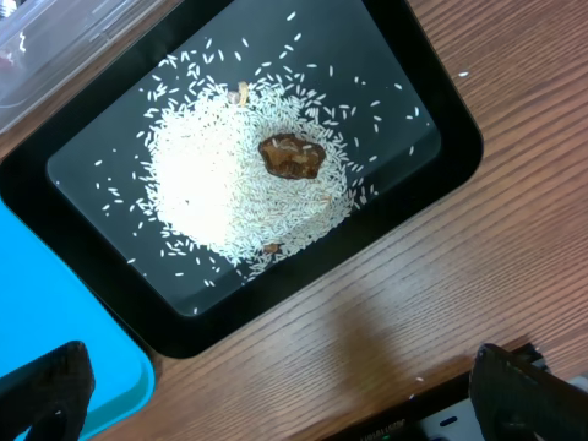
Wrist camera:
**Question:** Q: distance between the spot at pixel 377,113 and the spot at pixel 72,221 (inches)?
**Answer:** 9.3

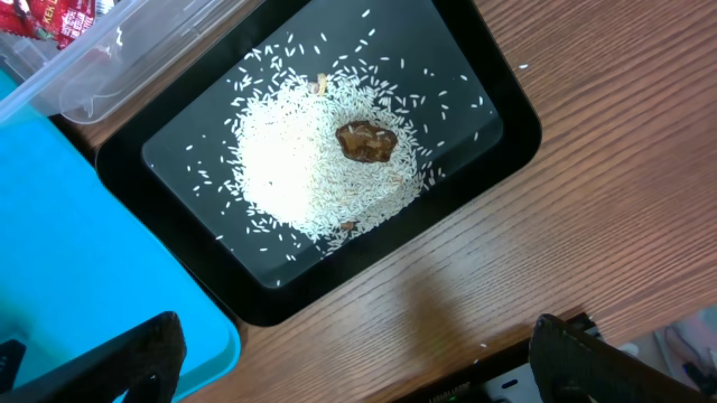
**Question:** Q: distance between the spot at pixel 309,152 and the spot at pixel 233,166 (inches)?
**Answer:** 2.5

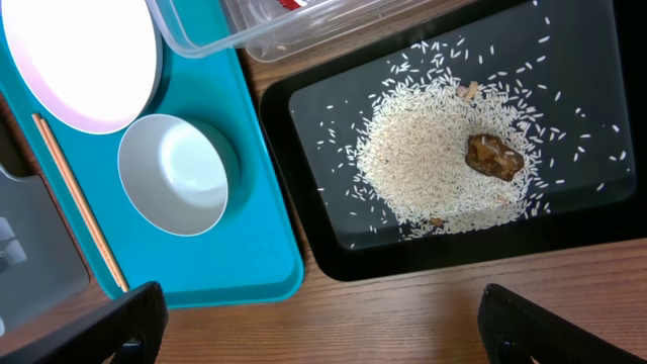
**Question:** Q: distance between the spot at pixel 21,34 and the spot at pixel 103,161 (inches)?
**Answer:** 5.9

